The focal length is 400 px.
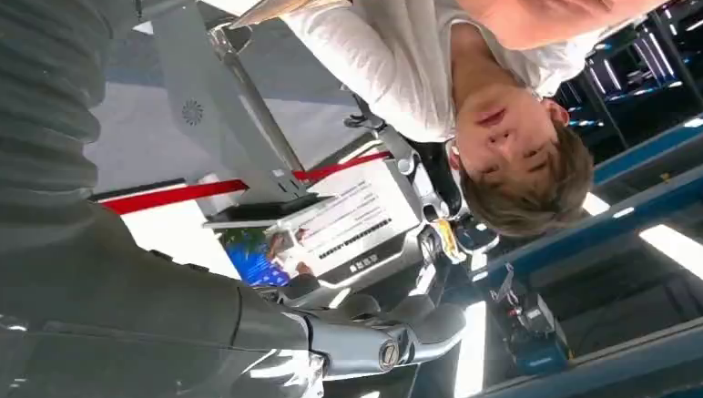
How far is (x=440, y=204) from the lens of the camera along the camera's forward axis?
1.97 metres

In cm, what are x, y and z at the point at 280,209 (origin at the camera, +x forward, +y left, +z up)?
(145.0, 25.9, -4.0)

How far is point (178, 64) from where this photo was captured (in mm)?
1486

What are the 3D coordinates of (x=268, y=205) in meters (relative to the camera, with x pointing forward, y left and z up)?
(1.489, 0.310, -0.024)

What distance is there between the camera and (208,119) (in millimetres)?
1488

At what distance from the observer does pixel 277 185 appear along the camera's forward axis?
1.46 metres

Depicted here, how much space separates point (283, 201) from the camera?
4.828ft

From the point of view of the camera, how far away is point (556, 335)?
80.57 inches

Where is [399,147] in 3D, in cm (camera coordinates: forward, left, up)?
(198.9, -24.3, 26.2)

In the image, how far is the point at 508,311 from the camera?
7.449 ft

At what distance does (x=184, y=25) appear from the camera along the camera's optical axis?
1528mm

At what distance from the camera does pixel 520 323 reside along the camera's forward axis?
2.16m
